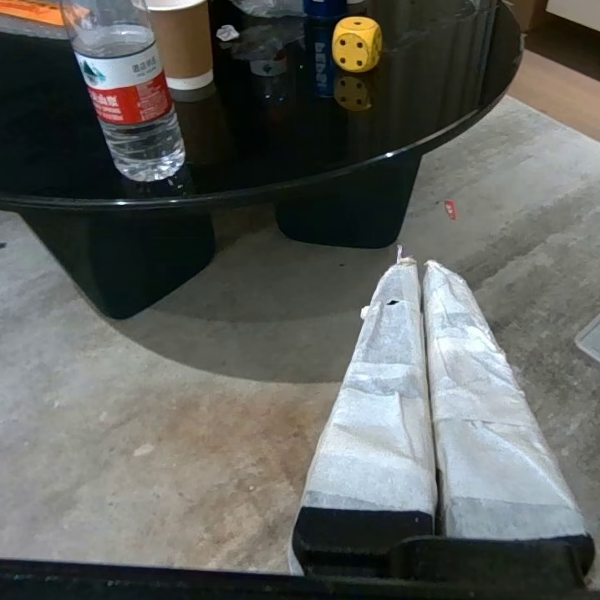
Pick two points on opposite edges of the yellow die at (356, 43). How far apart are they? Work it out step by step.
Actual size ≈ 5.8 cm
Edge pixels: (333, 42), (381, 46)
Apparent size = √((381 - 333)² + (46 - 42)²) = 48 px
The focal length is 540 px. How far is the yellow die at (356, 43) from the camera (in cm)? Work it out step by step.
Depth = focal length × actual size / apparent size = 540 × 5.8 / 48 = 65.2 cm
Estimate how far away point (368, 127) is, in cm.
57.3
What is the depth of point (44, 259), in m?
1.039
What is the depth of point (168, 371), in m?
0.877
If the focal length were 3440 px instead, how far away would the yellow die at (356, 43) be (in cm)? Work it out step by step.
Depth = focal length × actual size / apparent size = 3440 × 5.8 / 48 = 415.7 cm
